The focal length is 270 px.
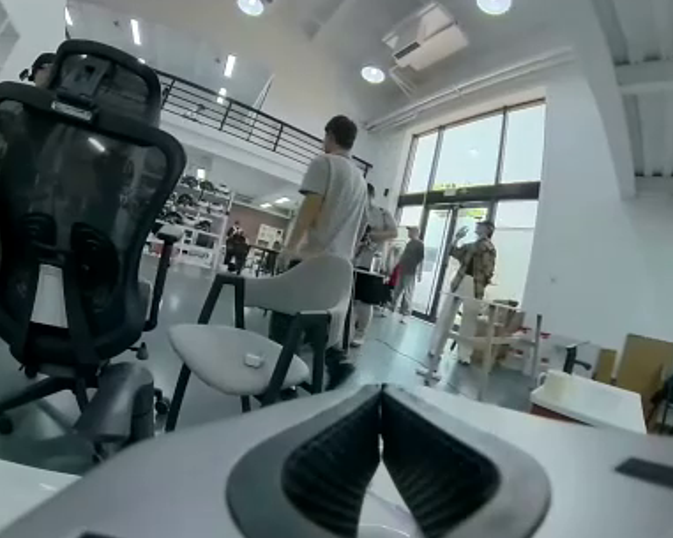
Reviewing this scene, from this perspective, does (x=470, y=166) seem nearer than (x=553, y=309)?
No

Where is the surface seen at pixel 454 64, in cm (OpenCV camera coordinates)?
(222.9, -411.3, 410.8)

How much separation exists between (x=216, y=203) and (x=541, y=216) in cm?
548.7

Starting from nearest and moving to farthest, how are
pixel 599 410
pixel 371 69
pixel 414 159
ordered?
pixel 599 410, pixel 371 69, pixel 414 159

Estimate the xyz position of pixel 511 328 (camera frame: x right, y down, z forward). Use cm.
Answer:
(182.5, 66.5, 241.4)

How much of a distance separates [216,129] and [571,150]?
590.5cm

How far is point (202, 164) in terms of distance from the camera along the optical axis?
4.82 metres

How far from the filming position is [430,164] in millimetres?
5211

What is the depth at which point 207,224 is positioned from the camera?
4913mm

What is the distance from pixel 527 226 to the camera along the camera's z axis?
10.966 feet

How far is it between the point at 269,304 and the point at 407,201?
16.968ft

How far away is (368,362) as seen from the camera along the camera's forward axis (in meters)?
2.21

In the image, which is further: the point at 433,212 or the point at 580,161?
the point at 433,212

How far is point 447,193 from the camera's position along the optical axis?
185.08 inches

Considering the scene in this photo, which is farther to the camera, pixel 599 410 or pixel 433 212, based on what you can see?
pixel 433 212

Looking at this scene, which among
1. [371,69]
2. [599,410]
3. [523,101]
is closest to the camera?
[599,410]

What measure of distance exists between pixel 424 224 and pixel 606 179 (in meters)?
3.31

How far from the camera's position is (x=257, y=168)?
197.09 inches

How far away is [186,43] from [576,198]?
7200 mm

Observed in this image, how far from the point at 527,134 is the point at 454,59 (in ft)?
7.19

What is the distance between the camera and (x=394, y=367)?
2.16 m

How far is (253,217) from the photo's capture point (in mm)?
5573

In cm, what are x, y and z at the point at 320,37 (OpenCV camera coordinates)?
(-50.3, -483.5, 452.4)
